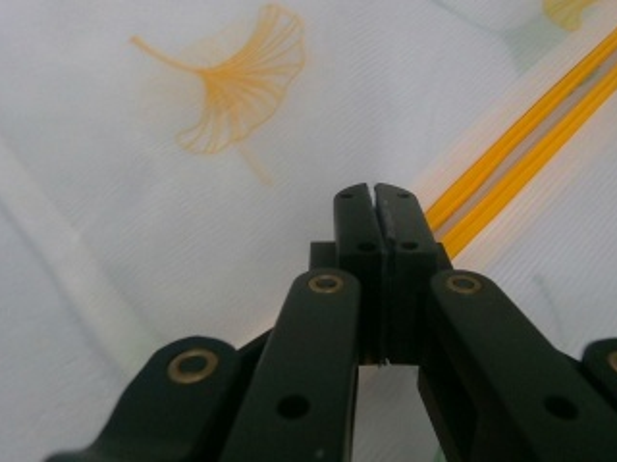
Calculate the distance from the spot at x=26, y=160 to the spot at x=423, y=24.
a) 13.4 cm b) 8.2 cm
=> a) 13.4 cm
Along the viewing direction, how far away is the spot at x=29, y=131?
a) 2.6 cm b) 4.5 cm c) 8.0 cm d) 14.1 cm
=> d) 14.1 cm
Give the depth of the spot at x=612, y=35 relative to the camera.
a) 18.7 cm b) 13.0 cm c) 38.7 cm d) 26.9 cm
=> b) 13.0 cm
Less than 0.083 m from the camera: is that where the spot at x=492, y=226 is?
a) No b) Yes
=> a) No
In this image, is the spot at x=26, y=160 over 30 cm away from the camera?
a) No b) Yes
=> a) No
